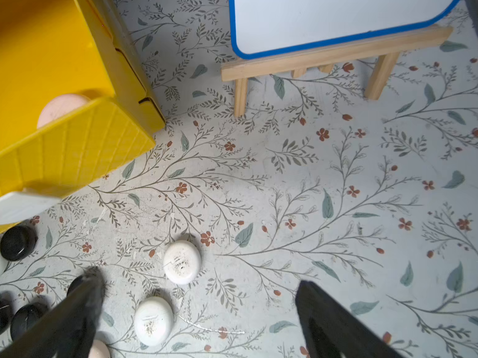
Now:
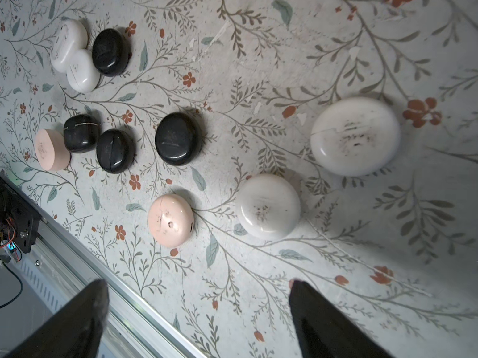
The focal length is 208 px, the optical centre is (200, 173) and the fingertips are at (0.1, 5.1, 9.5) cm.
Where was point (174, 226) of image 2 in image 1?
out of view
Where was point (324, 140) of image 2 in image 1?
[168, 269]
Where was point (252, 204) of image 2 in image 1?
[142, 324]
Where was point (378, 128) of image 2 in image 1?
[187, 256]
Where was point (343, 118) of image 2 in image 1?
[173, 255]
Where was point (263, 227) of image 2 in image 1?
[154, 336]
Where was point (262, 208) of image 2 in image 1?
[149, 324]
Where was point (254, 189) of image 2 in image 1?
[142, 312]
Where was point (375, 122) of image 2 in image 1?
[185, 254]
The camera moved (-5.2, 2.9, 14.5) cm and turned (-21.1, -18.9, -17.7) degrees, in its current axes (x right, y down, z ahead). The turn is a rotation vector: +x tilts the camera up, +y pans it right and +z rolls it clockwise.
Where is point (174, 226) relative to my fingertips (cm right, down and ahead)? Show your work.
Match in image 1: out of view, so can't triangulate
Estimated depth ≈ 19.7 cm
Right of the camera ≈ -2.5 cm
Down from the camera ≈ 4.7 cm
Offset = (right, down, depth) - fingertips = (-2.5, 4.7, 19.7) - (0.1, 5.1, 9.5) = (-2.6, -0.4, 10.2) cm
Between the fingers? no
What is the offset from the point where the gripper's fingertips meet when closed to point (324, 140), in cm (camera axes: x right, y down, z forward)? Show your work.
Match in image 1: (168, 269)
Lens distortion: small
With the camera's turn undone = (168, 269) rotated by (21.1, 18.9, 17.7) degrees = (223, 184)
Parallax in x = 223 - 324 = -101 px
Pixels from centre = 223 - 200 = 23 px
Depth = (focal length × move right - pixels from centre × move ahead) / parallax = (208 × (-5.2) - 23 × 14.5) / (-101) = (-1081.6 - 333.5) / (-101) = -1415.1 / (-101) = 14.0 cm
Right of the camera = (x - centre x) × depth / focal length = (324 - 200) × 14.0 / 208 = 8.3 cm
Down from the camera = (y - centre y) × depth / focal length = (140 - 173) × 14.0 / 208 = -2.2 cm
Offset = (right, down, depth) - fingertips = (8.3, -2.2, 14.0) - (0.1, 5.1, 9.5) = (8.2, -7.3, 4.5) cm
Between the fingers? no
